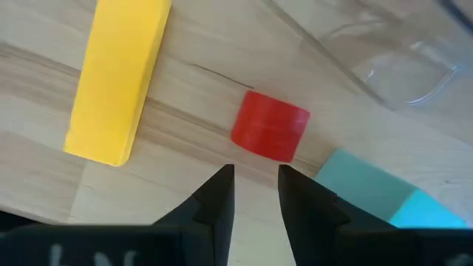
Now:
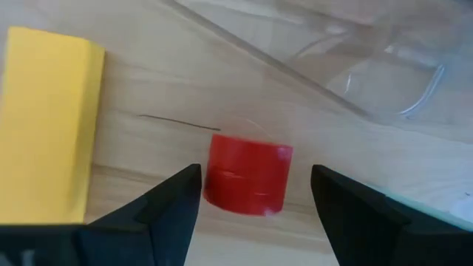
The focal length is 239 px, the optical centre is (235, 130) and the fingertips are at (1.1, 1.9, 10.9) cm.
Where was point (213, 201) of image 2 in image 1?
[241, 144]
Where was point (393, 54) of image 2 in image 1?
[417, 51]
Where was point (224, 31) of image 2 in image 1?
[274, 4]
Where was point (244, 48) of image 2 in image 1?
[286, 21]
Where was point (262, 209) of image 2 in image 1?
[278, 156]
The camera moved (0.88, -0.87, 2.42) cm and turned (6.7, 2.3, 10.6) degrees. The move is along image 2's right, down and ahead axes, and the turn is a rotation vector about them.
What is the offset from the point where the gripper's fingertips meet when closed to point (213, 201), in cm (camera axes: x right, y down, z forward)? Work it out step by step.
Match in image 1: (241, 144)
Lens distortion: small
With the camera's turn undone = (241, 144) rotated by (-6.7, -2.3, -10.6) degrees = (237, 172)
Disparity in y = 172 - 201 = -29 px
Pixels from centre = 172 - 130 = 42 px
Depth = (focal length * move down - pixels from centre * move ahead) / disparity = (239 * (-0.87) - 42 * 2.42) / (-29) = (-207.93 - 101.64) / (-29) = -309.57 / (-29) = 10.7 cm
Right of the camera = (x - centre x) * depth / focal length = (213 - 235) * 10.7 / 239 = -1.0 cm
Down from the camera = (y - centre y) * depth / focal length = (201 - 130) * 10.7 / 239 = 3.2 cm
Offset = (right, down, depth) - fingertips = (-1.0, 3.2, 10.7) - (1.1, 1.9, 10.9) = (-2.1, 1.3, -0.2) cm
Is that point where the fingertips would close? maybe
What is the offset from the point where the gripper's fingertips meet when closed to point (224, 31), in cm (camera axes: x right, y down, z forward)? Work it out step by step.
Match in image 1: (274, 4)
Lens distortion: small
With the camera's turn undone = (274, 4) rotated by (-6.7, -2.3, -10.6) degrees = (243, 34)
Disparity in x = 243 - 224 = 19 px
Pixels from centre = 243 - 235 = 8 px
Depth = (focal length * move right - pixels from centre * move ahead) / disparity = (239 * 0.88 - 8 * 2.42) / 19 = (210.32 - 19.36) / 19 = 190.96 / 19 = 10.1 cm
Right of the camera = (x - centre x) * depth / focal length = (224 - 235) * 10.1 / 239 = -0.5 cm
Down from the camera = (y - centre y) * depth / focal length = (31 - 130) * 10.1 / 239 = -4.2 cm
Offset = (right, down, depth) - fingertips = (-0.5, -4.2, 10.1) - (1.1, 1.9, 10.9) = (-1.6, -6.1, -0.8) cm
Is that point where the fingertips would close? no
